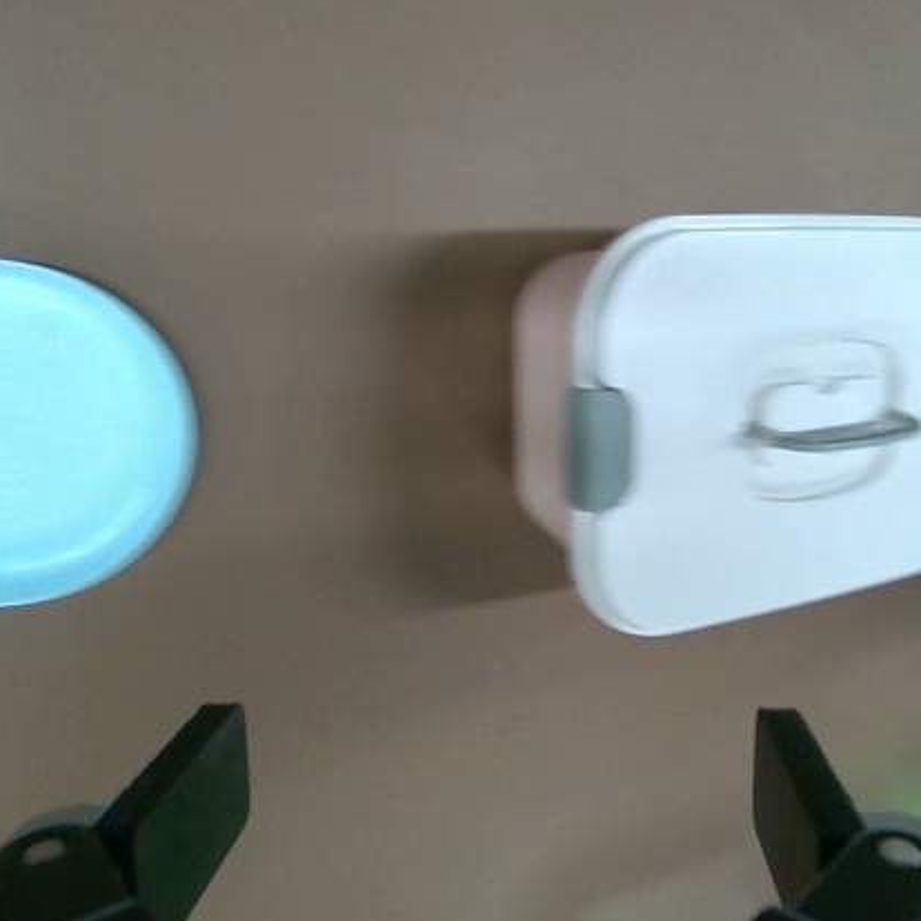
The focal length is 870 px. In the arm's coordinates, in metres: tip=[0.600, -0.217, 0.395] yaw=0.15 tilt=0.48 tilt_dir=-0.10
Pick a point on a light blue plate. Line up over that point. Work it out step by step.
Light blue plate: at (16, 414)
Going straight down, the gripper lands at: (236, 421)
Error right in the image ≈ -0.112 m
Error up in the image ≈ 0.017 m
Image right, in the arm's axes = (cos(yaw), sin(yaw)) = (cos(0.15), sin(0.15)) = (0.989, 0.149)
Image up, in the arm's axes = (-sin(yaw), cos(yaw)) = (-0.149, 0.989)
Move = error right × image right + error up × image up = -0.112 × (0.989, 0.149) + 0.017 × (-0.149, 0.989) = (-0.113, 0.000) m
New position = tip + move = (0.600, -0.217) + (-0.113, 0.000) = (0.487, -0.217) m
Length of the move = √((-0.113)² + 0.000²) = 0.113 m
Lined up already (within 0.02 m)? 0.113 ≥ 0.02, so no
